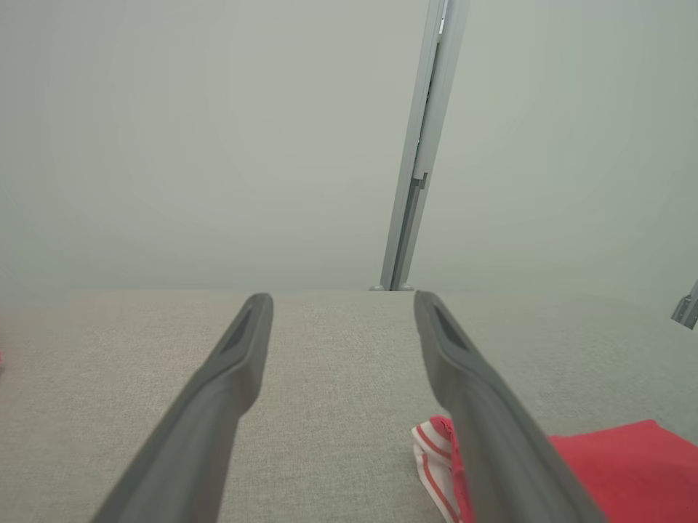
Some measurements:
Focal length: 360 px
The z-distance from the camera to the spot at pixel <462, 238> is 853 mm.
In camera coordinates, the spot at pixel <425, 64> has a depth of 677 mm.
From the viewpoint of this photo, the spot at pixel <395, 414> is 292 mm away.
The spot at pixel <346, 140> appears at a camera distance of 699 mm.
